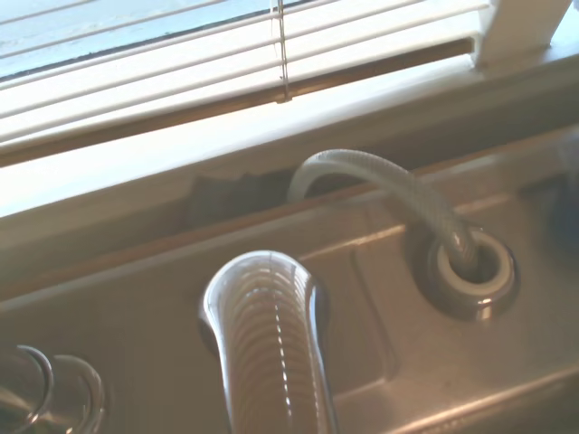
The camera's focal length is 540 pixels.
camera range to the spot at pixel column 453, row 265 = 25.7 centimeters.
camera range to the spot at pixel column 517, row 370 = 24.5 centimeters.
camera range to the round deck fitting located at column 470, row 267 = 25.5 centimeters.
camera range to the spot at pixel column 333, row 360 = 24.9 centimeters.
camera range to the spot at pixel column 430, row 277 = 26.2 centimeters.
